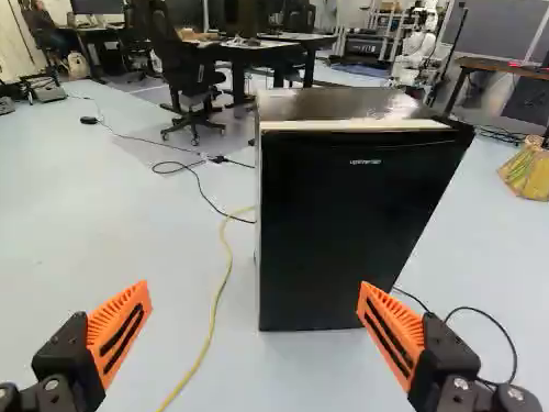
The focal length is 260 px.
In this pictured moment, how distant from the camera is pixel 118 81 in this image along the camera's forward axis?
4655 mm

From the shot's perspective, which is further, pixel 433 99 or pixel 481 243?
pixel 433 99

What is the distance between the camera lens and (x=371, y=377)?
87.6 centimetres

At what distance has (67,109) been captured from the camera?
11.150 feet

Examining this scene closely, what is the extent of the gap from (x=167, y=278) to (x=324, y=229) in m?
0.839

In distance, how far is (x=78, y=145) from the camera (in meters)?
2.415

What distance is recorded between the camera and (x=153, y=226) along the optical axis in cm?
148.1

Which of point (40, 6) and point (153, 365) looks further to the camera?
point (40, 6)

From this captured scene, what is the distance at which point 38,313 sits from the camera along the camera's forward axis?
0.983 m

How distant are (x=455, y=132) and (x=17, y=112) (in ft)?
15.702

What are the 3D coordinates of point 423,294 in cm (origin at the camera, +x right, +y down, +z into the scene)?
(66.6, 40.4, 119.4)

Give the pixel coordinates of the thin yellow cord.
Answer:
(217, 293)

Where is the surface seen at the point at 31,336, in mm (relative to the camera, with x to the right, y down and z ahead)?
(-952, 509, 896)

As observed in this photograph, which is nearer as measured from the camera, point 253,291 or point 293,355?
point 293,355

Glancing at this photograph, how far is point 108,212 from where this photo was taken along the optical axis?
5.184ft

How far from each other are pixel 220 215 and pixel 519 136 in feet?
10.336

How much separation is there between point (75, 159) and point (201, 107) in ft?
4.870

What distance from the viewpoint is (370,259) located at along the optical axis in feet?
2.619
